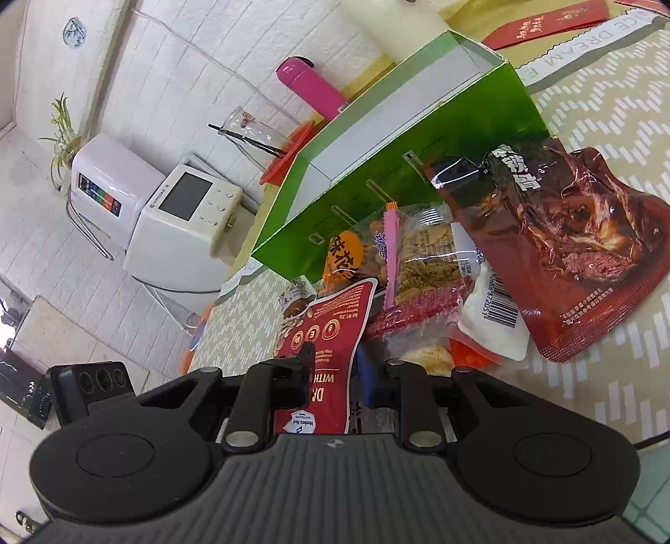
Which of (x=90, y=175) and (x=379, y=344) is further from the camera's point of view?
(x=90, y=175)

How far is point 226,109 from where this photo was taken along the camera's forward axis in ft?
2.270

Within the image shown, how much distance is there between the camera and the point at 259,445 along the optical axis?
0.054 metres

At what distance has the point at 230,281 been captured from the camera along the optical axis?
618 millimetres

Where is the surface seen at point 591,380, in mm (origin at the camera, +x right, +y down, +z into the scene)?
(104, 44, 90)

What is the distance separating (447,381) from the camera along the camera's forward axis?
86 mm

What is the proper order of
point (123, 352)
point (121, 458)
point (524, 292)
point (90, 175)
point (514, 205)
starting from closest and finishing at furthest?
point (121, 458) < point (524, 292) < point (514, 205) < point (90, 175) < point (123, 352)

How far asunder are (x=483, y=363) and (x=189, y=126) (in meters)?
0.898

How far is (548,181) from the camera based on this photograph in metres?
0.126

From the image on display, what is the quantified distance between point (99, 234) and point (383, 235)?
1096 millimetres

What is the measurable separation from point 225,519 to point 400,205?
225 millimetres

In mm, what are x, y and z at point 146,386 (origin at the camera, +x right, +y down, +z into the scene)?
(-677, 408, 906)

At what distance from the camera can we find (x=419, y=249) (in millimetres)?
174

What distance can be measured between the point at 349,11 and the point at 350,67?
166mm

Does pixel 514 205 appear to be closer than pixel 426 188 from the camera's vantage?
Yes

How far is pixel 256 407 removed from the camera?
67 millimetres

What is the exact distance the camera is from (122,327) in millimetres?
928
